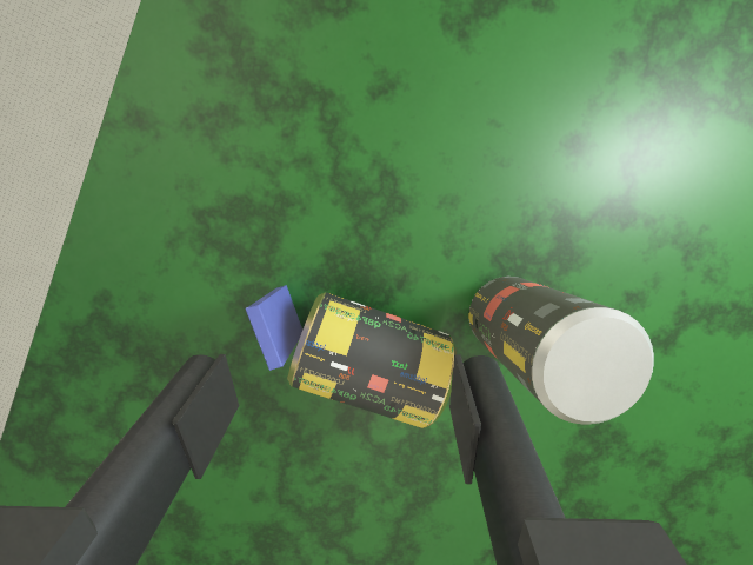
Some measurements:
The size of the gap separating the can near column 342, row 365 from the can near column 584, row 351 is 0.023 meters.
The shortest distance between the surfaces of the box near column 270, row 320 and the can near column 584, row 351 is 0.144 meters.
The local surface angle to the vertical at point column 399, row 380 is 82°.
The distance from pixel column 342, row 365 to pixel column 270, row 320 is 0.057 meters.
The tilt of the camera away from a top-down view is 9°.
